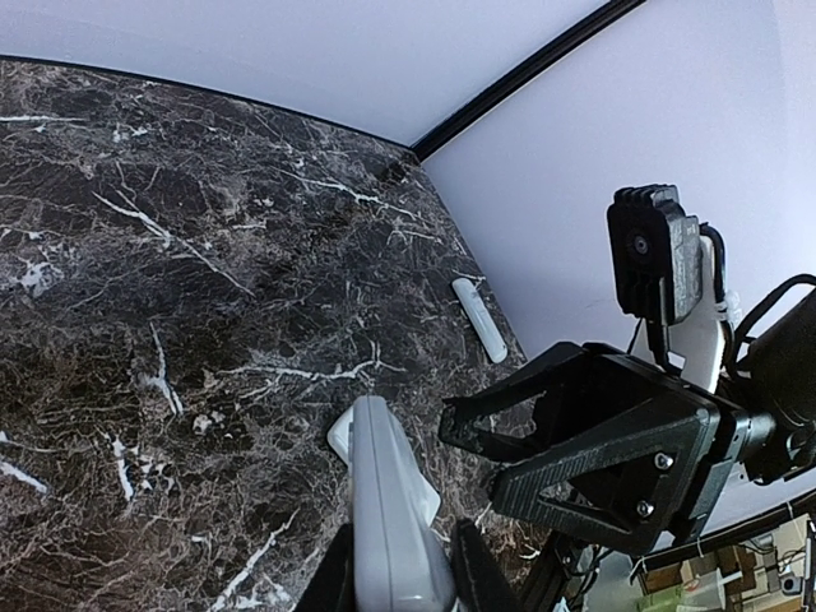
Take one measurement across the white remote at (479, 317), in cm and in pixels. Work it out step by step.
True size ≈ 14.4 cm
Opposite edges: (459, 278), (502, 360)
Apparent size = √((502 - 459)² + (360 - 278)²) = 93 px
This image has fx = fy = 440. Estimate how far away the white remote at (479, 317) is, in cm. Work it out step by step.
Distance from the camera = focal length · true size / apparent size = 440 · 14.4 / 93 = 68.1 cm
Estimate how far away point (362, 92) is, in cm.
64.9
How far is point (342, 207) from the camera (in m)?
0.553
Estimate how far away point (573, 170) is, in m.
0.757
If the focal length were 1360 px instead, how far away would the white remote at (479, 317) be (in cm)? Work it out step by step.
Distance from the camera = focal length · true size / apparent size = 1360 · 14.4 / 93 = 210.6 cm
